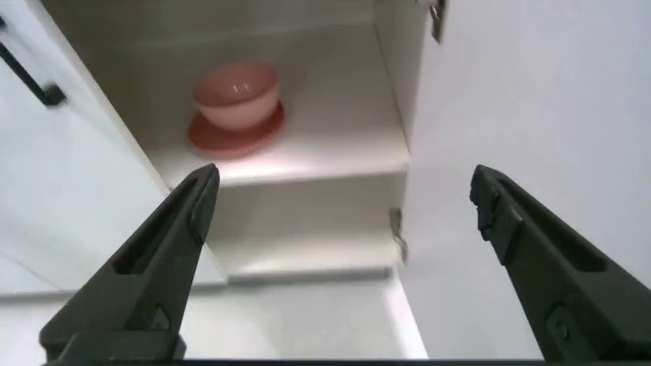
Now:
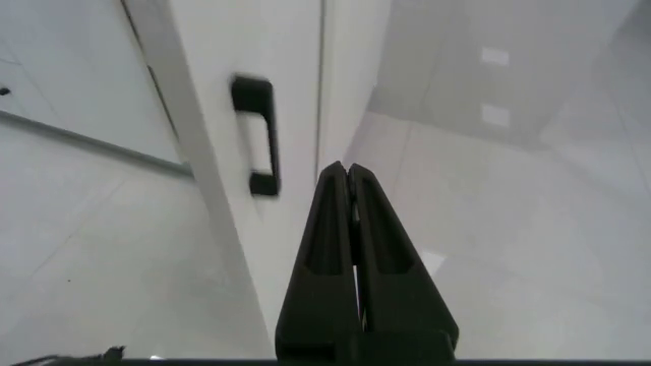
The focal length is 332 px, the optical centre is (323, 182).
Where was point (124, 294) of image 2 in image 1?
out of view
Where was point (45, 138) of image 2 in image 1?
[15, 311]
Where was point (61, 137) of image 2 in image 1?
[38, 301]
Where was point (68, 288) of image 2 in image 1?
out of view
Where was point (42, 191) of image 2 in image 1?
out of view
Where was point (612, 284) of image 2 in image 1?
out of view
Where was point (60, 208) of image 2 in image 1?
out of view
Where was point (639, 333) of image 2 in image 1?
out of view
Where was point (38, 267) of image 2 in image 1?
out of view
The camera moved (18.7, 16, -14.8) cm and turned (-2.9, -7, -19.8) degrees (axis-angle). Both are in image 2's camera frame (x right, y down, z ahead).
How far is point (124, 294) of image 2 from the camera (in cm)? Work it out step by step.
Match in image 1: out of view, so can't triangulate
Depth by eye ≈ 74.7 cm
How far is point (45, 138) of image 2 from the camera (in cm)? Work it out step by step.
Match in image 1: (15, 311)
Lens distortion: small
Corrected for the turn = (15, 311) rotated by (2.9, 7, 19.8) degrees = (66, 188)
Disparity in y = 188 - 138 = 50 px
Pixels from centre = 188 - 182 = 6 px
Depth = (focal length · move down - pixels from centre · move ahead) / disparity = (332 · 16 - 6 · (-14.8)) / 50 = (5312 - (-88.8)) / 50 = 5400.8 / 50 = 108.0 cm
